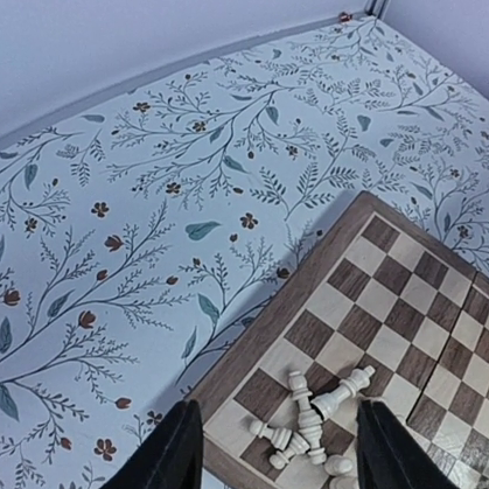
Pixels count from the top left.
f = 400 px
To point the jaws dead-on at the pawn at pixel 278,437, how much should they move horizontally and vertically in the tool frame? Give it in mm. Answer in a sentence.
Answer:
The in-plane displacement from the gripper axis to the pawn at pixel 278,437 amounts to 1 millimetre to the left and 146 millimetres down.
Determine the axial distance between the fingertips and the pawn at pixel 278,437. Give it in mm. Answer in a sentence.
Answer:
Ignoring sideways offset, the pawn at pixel 278,437 is ahead of the fingertips along the gripper's axis by 90 millimetres.
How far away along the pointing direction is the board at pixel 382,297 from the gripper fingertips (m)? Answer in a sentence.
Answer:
The fingertips would draw even with the board at pixel 382,297 after a forward move of 0.205 metres.
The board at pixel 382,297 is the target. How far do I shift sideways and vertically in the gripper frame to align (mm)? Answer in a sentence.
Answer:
To center the board at pixel 382,297 on the tool axis, the gripper moves 86 millimetres to the right and 114 millimetres down.
